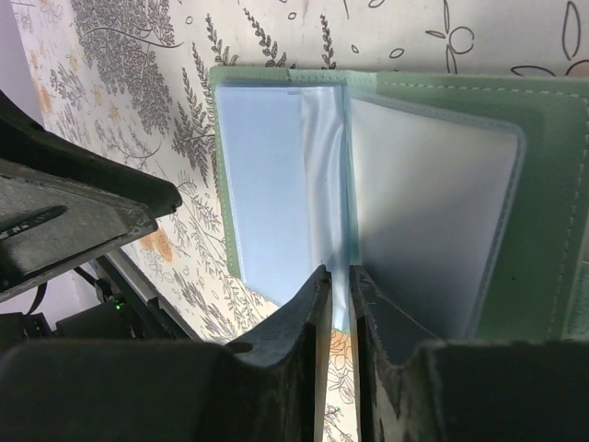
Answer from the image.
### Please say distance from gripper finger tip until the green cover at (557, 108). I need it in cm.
9.0 cm

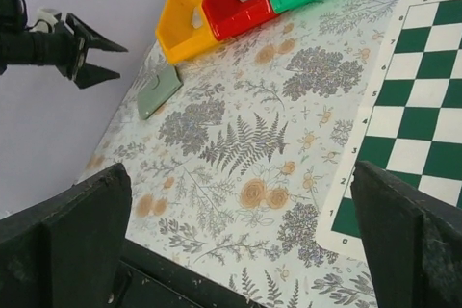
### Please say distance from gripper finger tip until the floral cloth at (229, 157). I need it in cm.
43.7 cm

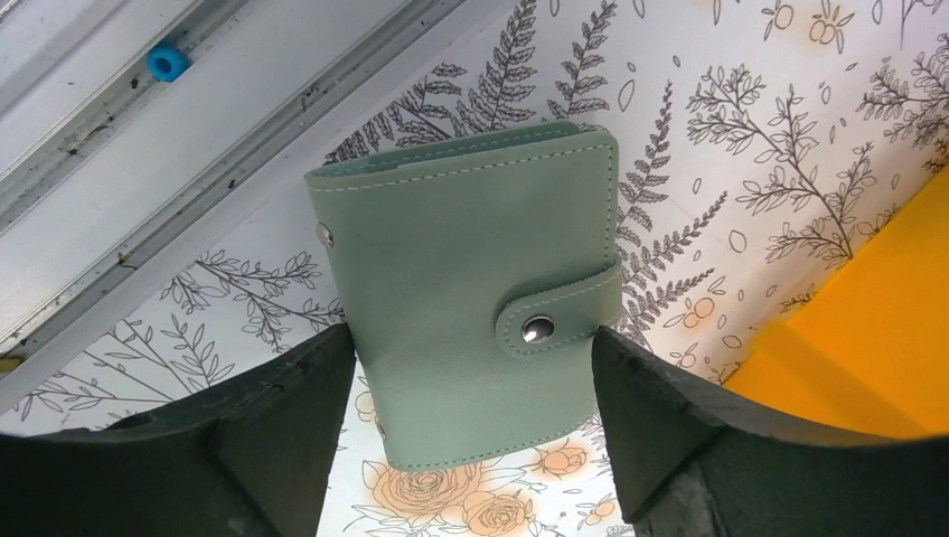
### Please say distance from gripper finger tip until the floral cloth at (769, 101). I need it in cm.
11.4 cm

